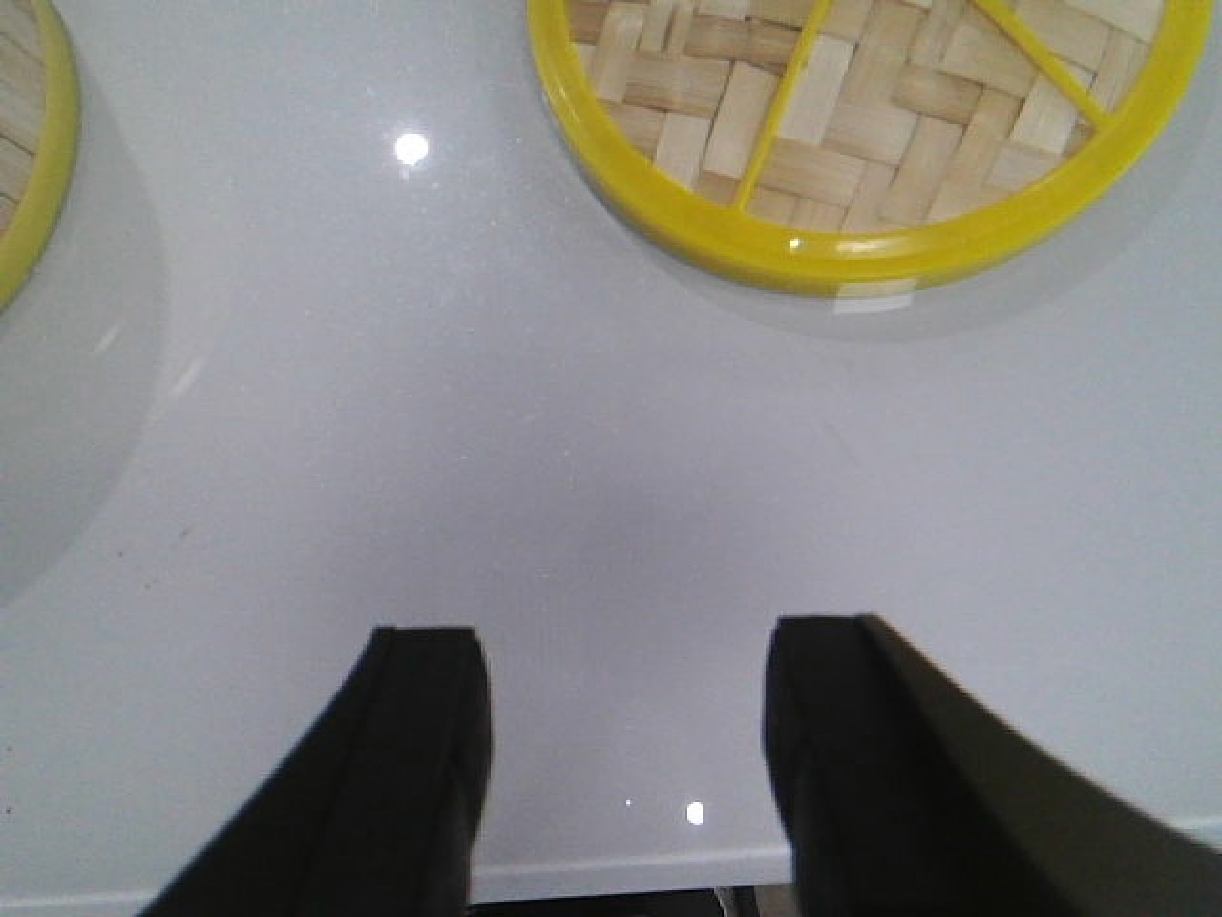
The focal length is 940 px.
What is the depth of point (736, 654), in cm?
29.2
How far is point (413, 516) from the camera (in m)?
0.313
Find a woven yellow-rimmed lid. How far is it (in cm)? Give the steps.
Pixel: (833, 148)
Edges: (571, 147), (1144, 147)
Span in the image = 1144 - 571 = 573 px
Real span ≈ 17.7 cm
Distance from the camera = focal length * real span / span in the image = 940 * 17.7 / 573 = 29.0 cm
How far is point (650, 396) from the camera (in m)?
0.312
